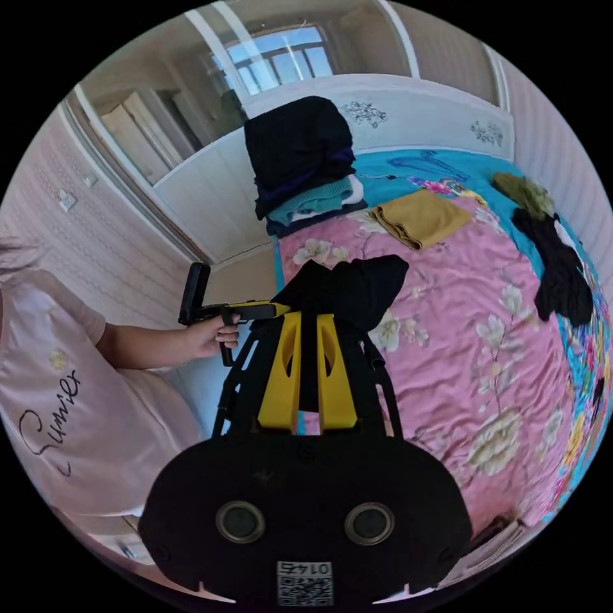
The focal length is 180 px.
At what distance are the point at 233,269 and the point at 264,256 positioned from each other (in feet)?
1.201

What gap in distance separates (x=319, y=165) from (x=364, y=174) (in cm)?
49.2

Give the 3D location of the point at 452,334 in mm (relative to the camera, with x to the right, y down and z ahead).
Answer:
(375, 67, 365)

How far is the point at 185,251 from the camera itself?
1.518m

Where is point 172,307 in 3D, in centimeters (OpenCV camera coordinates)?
(-113.9, -0.5, 127.3)

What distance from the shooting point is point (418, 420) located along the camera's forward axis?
309 millimetres

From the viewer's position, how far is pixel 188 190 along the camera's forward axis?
41.73 inches

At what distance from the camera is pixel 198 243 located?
5.040 ft

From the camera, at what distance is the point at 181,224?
4.278 feet

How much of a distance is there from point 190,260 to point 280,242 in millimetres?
1423

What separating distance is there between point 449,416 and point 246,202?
170.8cm

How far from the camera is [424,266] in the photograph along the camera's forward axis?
0.458 m

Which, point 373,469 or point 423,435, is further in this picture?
point 423,435

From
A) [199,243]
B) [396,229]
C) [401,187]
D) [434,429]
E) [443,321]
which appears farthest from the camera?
[199,243]

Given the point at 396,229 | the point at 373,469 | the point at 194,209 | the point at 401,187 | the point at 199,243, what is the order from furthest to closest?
the point at 199,243, the point at 194,209, the point at 401,187, the point at 396,229, the point at 373,469

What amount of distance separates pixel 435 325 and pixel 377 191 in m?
0.629

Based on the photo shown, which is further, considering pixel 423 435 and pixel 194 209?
pixel 194 209

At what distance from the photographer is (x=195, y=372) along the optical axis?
17.82 inches

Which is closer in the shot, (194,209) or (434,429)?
(434,429)

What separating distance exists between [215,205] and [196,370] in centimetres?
136.2

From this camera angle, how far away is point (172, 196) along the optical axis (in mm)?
1054

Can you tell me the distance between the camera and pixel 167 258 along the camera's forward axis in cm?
132.5

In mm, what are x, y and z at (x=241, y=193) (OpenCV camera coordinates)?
(-512, -899, 1214)
